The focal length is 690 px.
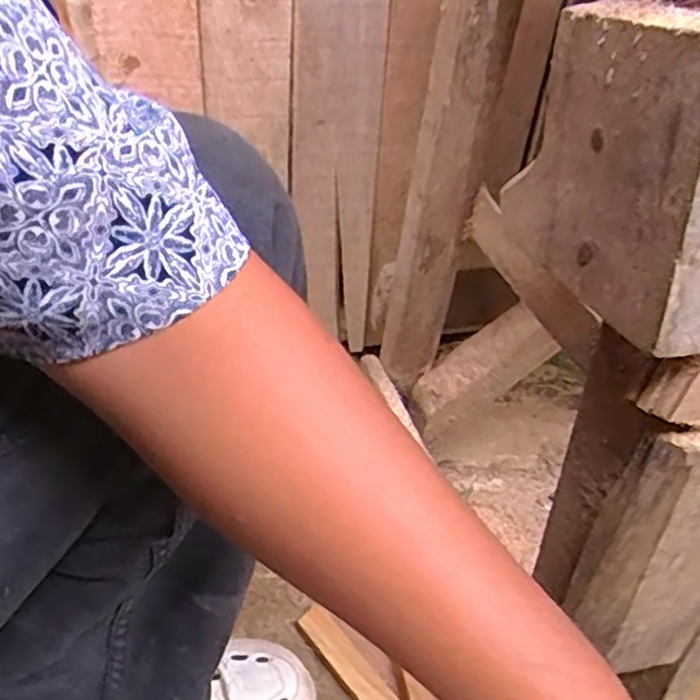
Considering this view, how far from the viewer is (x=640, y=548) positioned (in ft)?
1.196

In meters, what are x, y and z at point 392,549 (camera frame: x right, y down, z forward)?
(0.015, 0.070, 0.236)

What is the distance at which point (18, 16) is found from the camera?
0.204m

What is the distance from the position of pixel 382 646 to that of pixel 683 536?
200 mm

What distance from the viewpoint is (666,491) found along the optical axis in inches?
13.48

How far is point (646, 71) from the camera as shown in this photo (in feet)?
0.881

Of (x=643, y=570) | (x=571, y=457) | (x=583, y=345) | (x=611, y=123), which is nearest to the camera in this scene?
(x=611, y=123)

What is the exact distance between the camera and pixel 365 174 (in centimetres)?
78.4

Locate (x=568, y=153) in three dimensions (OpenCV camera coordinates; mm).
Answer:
(103, -92, 332)

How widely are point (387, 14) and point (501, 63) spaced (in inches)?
8.00

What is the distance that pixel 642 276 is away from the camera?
0.286 meters

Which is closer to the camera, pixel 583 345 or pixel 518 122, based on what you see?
pixel 583 345

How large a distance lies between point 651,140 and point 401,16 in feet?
1.586

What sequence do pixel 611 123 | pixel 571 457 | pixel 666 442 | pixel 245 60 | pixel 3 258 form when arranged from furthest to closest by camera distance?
pixel 245 60 → pixel 571 457 → pixel 666 442 → pixel 611 123 → pixel 3 258

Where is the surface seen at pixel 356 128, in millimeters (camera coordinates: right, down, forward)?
(7, -237, 752)

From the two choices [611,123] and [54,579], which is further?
[54,579]

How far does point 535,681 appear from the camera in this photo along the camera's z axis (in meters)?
0.228

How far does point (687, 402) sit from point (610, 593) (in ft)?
0.449

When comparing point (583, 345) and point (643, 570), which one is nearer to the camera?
point (643, 570)

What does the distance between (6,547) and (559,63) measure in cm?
35.6

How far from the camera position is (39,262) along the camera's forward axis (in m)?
0.216

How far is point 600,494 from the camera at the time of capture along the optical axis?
1.349ft
